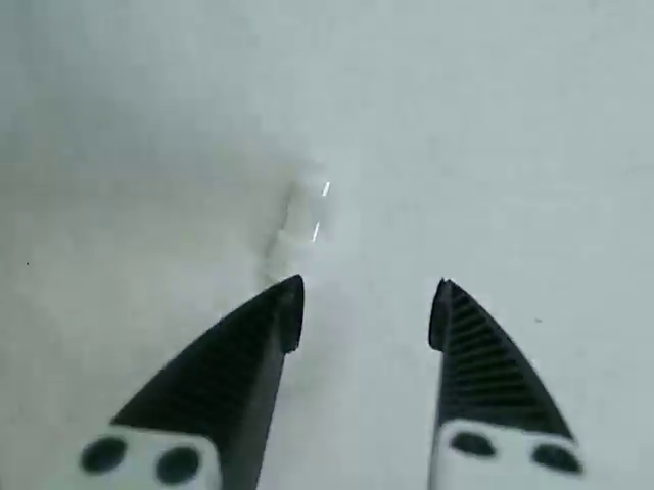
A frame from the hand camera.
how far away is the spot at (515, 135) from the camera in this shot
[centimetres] Roughly 17cm.
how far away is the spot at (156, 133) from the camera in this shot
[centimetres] Roughly 17cm.
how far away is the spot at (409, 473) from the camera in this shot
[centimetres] Roughly 21cm.
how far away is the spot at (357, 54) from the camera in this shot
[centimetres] Roughly 16cm.
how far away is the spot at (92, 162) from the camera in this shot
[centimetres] Roughly 17cm.
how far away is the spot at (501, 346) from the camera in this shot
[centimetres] Roughly 10cm.
